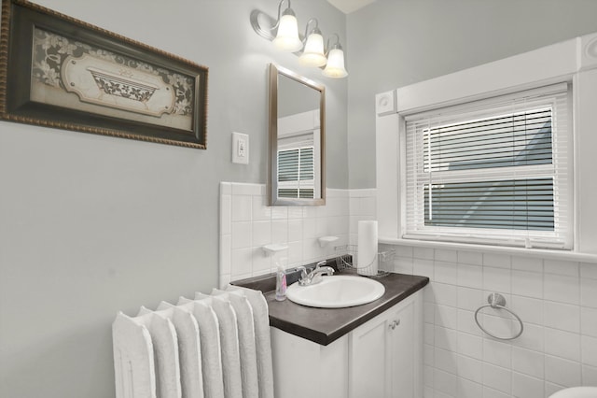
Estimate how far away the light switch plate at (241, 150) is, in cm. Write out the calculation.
Edges: (240, 132), (240, 164)
True size ≈ 14.8 cm
Apparent size = 164 - 132 = 32 px
Focal length ≈ 320 px
Distance from the camera = focal length * true size / apparent size = 320 * 14.8 / 32 = 148.0 cm
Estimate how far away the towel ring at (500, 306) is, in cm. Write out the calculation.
Edges: (487, 295), (519, 337)
True size ≈ 27.0 cm
Apparent size = sqrt((519 - 487)^2 + (337 - 295)^2) = 53 px
Distance from the camera = focal length * true size / apparent size = 320 * 27.0 / 53 = 163.0 cm
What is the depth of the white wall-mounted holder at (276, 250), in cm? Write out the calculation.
Edges: (262, 251), (287, 245)
True size ≈ 13.0 cm
Apparent size = sqrt((287 - 262)^2 + (251 - 245)^2) = 26 px
Distance from the camera = focal length * true size / apparent size = 320 * 13.0 / 26 = 160.0 cm
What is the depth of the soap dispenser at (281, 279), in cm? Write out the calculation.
Edges: (281, 263), (280, 301)
True size ≈ 17.7 cm
Apparent size = sqrt((281 - 280)^2 + (301 - 263)^2) = 38 px
Distance from the camera = focal length * true size / apparent size = 320 * 17.7 / 38 = 149.1 cm
